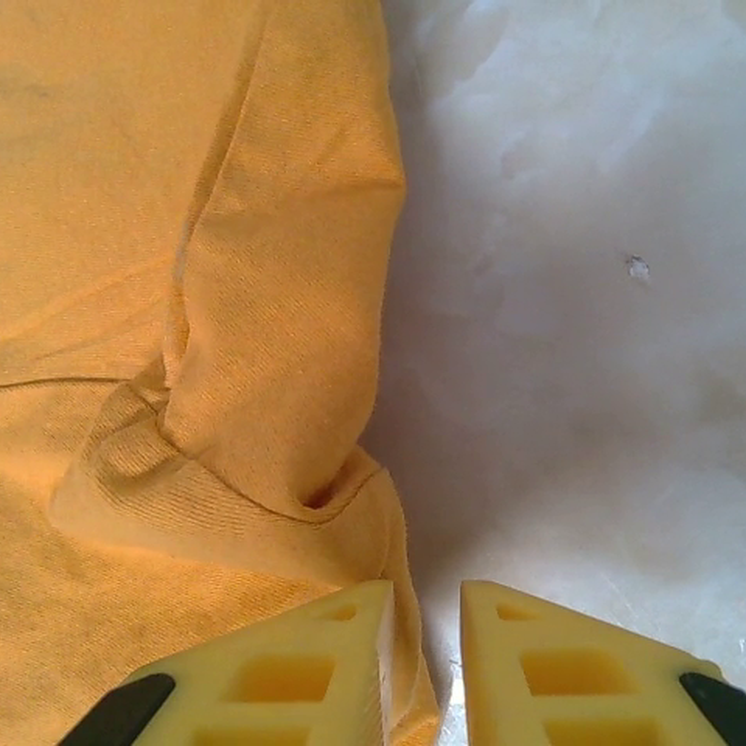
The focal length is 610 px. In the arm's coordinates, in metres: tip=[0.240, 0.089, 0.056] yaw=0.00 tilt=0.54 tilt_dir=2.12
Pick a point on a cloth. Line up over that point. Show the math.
Cloth: pixel (167, 179)
Going straight down, the gripper lands at: (490, 535)
Gap right in the picture ≈ -0.079 m
Gap up in the picture ≈ 0.086 m
Picture right, in the arm's axes = (cos(yaw), sin(yaw)) = (cos(0.00), sin(0.00)) = (1.000, 0.000)
Picture up, in the arm's axes = (-sin(yaw), cos(yaw)) = (0.000, 1.000)
Move = gap right × picture right + gap up × picture up = -0.079 × (1.000, 0.000) + 0.086 × (0.000, 1.000) = (-0.079, 0.086) m
Goal = tip + move = (0.240, 0.089) + (-0.079, 0.086) = (0.161, 0.175) m
Distance to move = √((-0.079)² + 0.086²) = 0.117 m
Already lined up (within 0.02 m)? 0.117 ≥ 0.02, so no
